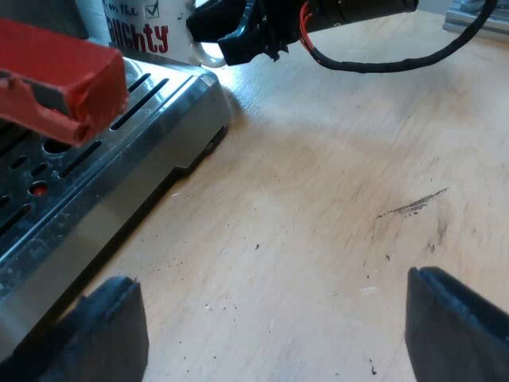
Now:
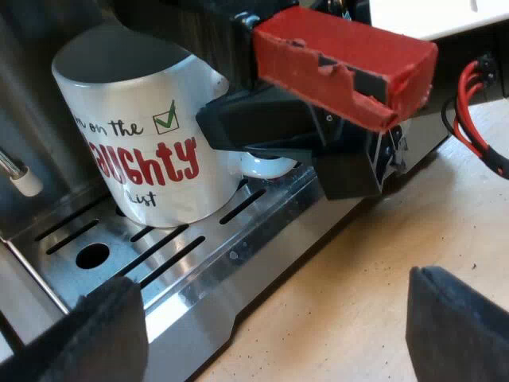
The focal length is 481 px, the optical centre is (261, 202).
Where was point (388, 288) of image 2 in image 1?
[181, 283]
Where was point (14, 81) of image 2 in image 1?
out of view
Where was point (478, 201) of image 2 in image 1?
[257, 184]
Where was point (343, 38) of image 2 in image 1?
[23, 47]
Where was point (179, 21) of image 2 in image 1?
out of view
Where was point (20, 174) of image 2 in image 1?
out of view
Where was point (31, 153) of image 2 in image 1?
out of view
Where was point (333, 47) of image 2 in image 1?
[9, 57]
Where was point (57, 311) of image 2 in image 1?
out of view
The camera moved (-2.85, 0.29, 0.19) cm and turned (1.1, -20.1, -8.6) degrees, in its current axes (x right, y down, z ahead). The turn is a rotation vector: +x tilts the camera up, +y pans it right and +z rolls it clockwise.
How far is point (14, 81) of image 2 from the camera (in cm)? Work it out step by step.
Match in image 1: out of view, so can't triangulate
Estimated depth: about 25.7 cm
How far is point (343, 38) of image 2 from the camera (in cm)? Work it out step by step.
Match in image 1: (23, 47)
Lens distortion: small
Corrected for the turn = (23, 47) rotated by (-1.1, 20.1, 8.6) degrees = (231, 52)
Parallax in x = 231 - 343 = -112 px
Pixels from centre = 231 - 261 = -30 px
Depth = (focal length * move right - pixels from centre * move ahead) / parallax = (481 * (-2.85) - (-30) * 0.19) / (-112) = (-1370.85 - (-5.7)) / (-112) = -1365.15 / (-112) = 12.2 cm
